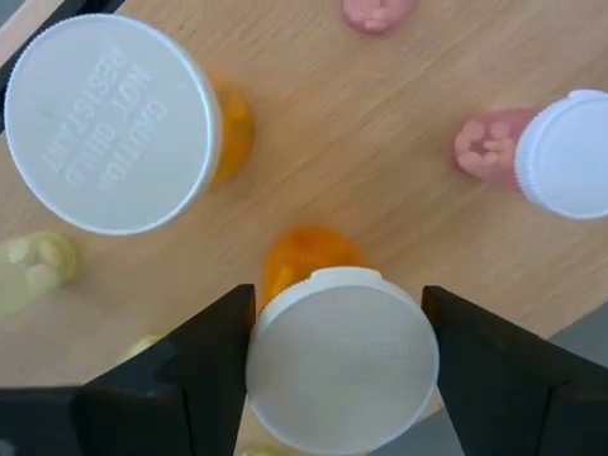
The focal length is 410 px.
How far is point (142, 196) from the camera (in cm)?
8.7
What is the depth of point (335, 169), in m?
0.149
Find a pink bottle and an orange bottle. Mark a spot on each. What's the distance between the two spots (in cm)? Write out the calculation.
Pink bottle: pixel (565, 148), depth: about 8.4 cm
Orange bottle: pixel (340, 356), depth: about 9.1 cm
Gap across the image: about 6.4 cm
Depth gap = 9.1 - 8.4 = 0.7 cm
Total distance = sqrt(gap across the image^2 + depth gap^2) = sqrt(6.4^2 + 0.7^2) = 6.4 cm
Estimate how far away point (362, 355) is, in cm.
9.1
